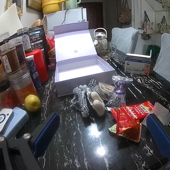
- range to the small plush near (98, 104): 9.3 inches
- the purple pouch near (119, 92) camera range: 10.8 inches
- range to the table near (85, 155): 7.1 inches
